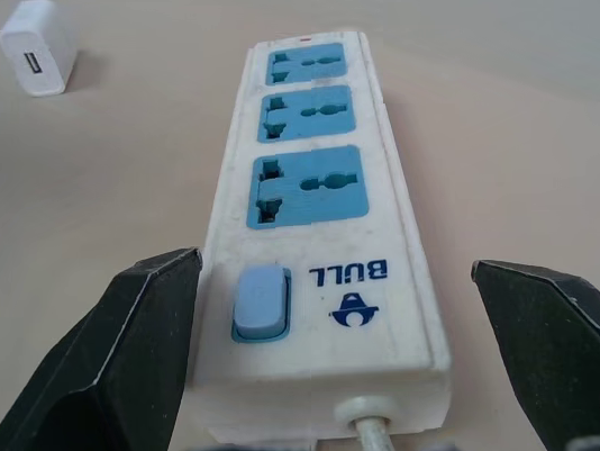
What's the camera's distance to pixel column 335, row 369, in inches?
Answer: approx. 3.5 in
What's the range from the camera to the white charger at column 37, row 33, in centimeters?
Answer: approx. 22.6 cm
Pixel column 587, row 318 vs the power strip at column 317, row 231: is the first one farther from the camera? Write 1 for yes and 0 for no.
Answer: 0
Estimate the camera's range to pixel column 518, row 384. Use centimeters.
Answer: approx. 8.4 cm
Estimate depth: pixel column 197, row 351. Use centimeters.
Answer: approx. 9.2 cm
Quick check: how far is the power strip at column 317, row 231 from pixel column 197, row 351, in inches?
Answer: approx. 1.7 in
